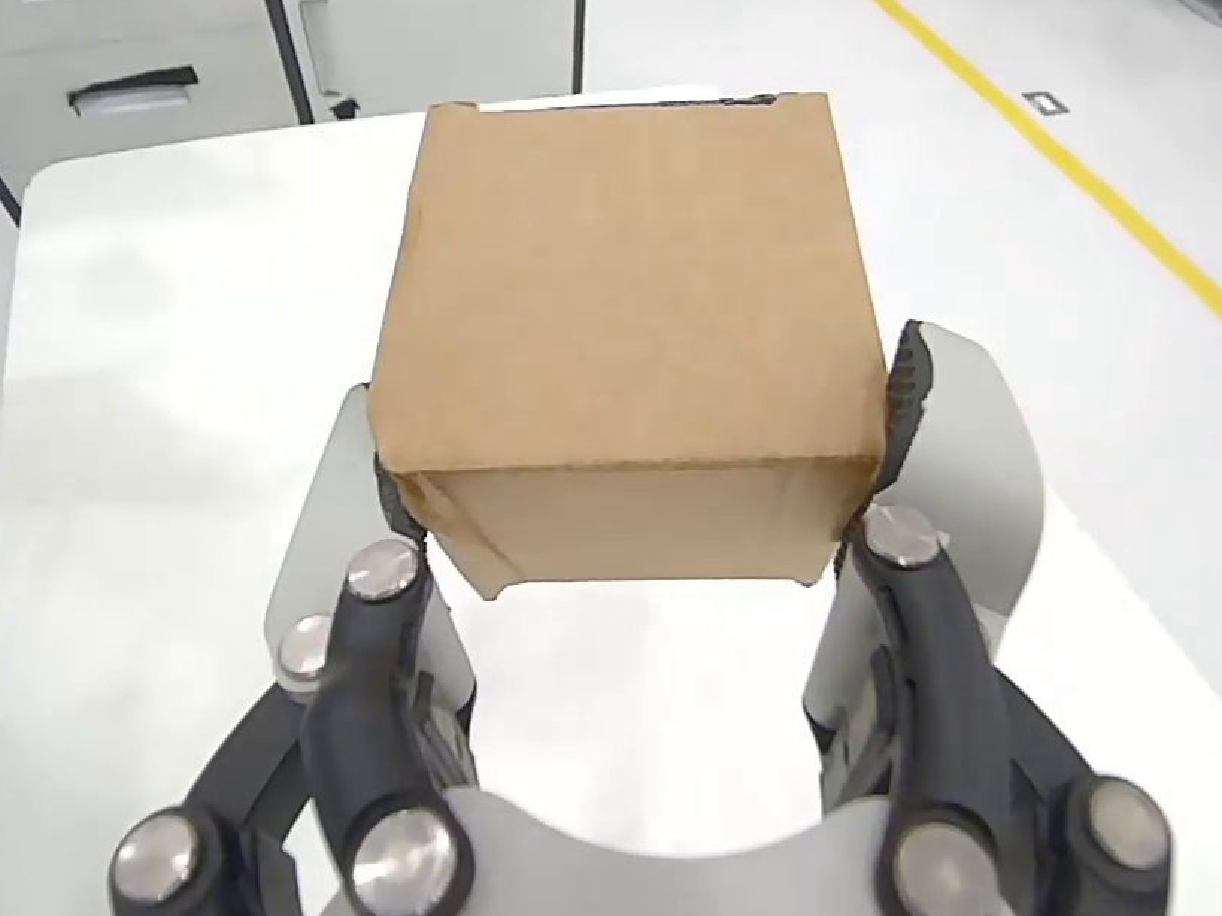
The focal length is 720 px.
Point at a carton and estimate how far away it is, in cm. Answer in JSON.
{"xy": [628, 327], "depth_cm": 10.5}
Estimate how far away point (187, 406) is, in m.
0.429
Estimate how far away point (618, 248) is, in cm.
11.1
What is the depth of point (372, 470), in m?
0.100
